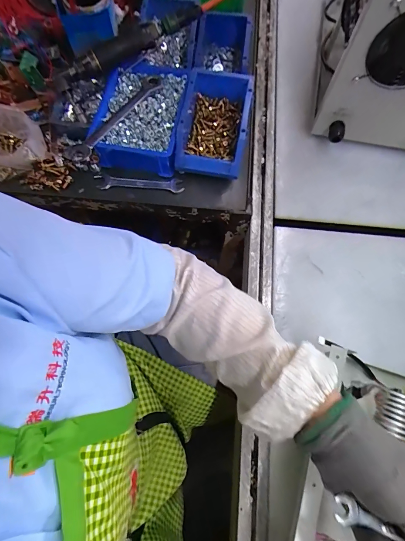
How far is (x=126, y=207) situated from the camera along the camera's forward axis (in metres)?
0.550

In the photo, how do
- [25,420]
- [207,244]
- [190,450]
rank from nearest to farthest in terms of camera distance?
1. [25,420]
2. [207,244]
3. [190,450]

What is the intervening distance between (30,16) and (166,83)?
0.361 meters

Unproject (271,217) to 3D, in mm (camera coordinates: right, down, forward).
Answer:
(122, -95, 538)

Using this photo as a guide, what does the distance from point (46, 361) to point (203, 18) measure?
620mm

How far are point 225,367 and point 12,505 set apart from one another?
0.612ft

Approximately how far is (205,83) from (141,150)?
0.577 ft

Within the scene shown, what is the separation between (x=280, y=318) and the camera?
1.581 feet

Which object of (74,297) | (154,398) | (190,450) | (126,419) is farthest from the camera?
(190,450)

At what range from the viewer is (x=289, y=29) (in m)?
0.696

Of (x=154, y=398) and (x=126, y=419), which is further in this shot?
(x=154, y=398)

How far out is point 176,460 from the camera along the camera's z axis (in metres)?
0.517

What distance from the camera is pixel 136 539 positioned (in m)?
0.450

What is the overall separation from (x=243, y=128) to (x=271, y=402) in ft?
1.379

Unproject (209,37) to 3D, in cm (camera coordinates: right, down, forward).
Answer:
(1.4, -43.8, 57.1)

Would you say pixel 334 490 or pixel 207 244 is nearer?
pixel 334 490

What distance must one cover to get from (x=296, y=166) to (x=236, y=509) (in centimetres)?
56.8

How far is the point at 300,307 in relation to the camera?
48.9cm

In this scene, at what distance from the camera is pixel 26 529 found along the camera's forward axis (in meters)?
0.187

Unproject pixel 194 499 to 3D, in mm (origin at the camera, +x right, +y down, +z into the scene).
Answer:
(-24, 688, 914)

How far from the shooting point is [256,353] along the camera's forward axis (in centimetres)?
27.9

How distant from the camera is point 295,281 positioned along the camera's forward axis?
1.658 ft

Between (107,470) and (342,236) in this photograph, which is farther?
(342,236)
